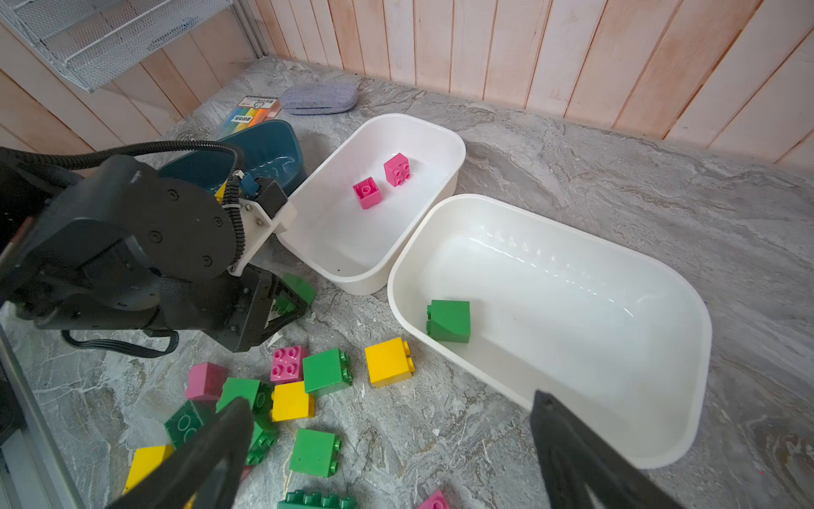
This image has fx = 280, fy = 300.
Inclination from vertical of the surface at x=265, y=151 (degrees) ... 12
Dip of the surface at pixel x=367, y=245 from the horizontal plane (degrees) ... 2
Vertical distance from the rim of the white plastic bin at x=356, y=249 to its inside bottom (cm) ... 6.2
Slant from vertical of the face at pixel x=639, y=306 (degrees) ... 5
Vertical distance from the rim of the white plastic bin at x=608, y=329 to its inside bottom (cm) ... 6.3
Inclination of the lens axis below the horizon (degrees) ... 58
